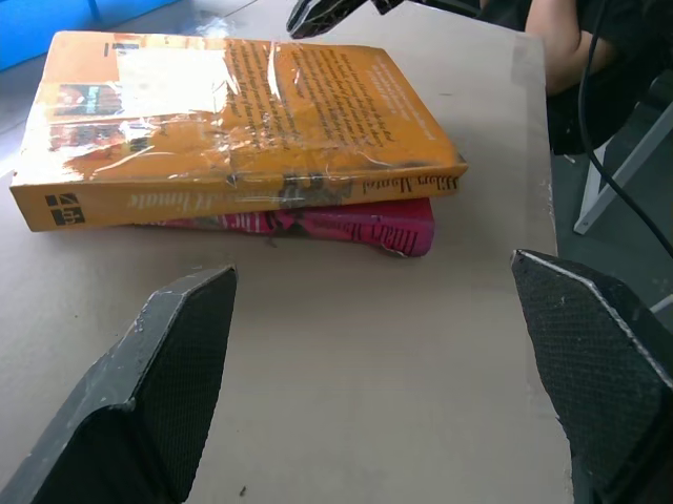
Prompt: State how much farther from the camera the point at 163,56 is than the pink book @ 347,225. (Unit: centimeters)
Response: 3.5 cm.

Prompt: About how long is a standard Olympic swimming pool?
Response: An Olympic swimming pool is 50 metres long.

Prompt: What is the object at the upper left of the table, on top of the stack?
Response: An orange book

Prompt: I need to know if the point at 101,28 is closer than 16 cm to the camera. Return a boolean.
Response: False

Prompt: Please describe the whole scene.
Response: Two books, an orange one on top of a pink one, are stacked on a pale table in front of an open black gripper. Part of a bright blue object shows at the top left, and part of a dark object pokes in at the top. At the upper right, a person's arm and a black cable can be seen beyond the table's edge.

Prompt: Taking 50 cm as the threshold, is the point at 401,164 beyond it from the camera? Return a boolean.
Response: False

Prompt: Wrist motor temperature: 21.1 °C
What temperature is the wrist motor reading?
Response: 21.1 °C

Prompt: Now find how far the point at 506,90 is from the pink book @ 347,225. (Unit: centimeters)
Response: 31.2 cm.

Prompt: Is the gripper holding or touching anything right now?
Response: No, the gripper's jaws are open with nothing between them.

